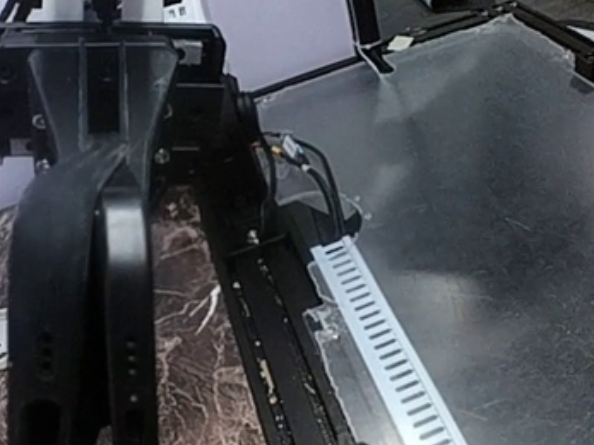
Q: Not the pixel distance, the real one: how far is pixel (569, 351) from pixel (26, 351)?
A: 42.0 cm.
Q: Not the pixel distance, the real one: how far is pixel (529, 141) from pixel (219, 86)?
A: 46.3 cm.
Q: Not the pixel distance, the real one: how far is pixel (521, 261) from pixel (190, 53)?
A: 36.6 cm.
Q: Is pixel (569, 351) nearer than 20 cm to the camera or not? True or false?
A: False.
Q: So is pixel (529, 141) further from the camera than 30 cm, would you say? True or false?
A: True.
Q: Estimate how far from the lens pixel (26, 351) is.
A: 7.7 cm.
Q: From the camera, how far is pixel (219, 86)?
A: 23.9 cm.
